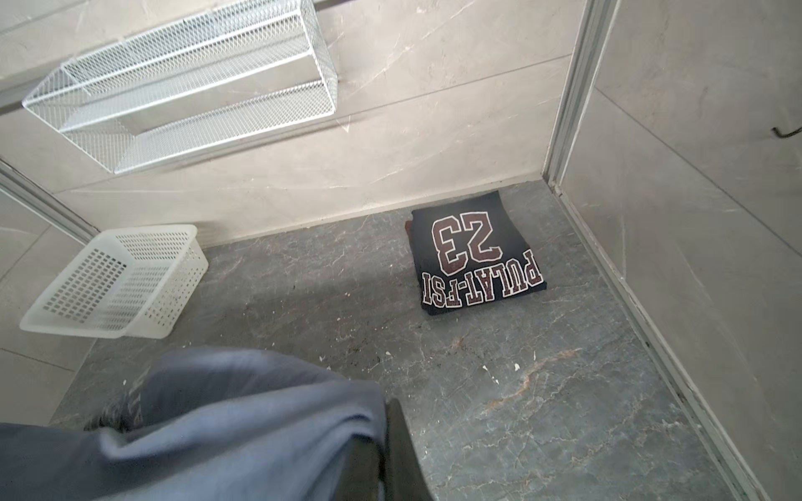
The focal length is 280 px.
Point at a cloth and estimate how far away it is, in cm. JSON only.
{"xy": [472, 253], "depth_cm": 52.1}
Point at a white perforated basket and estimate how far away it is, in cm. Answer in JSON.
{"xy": [123, 289], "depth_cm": 72.7}
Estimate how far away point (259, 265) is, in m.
0.687
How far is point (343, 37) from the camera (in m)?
0.465
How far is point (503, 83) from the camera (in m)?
0.527
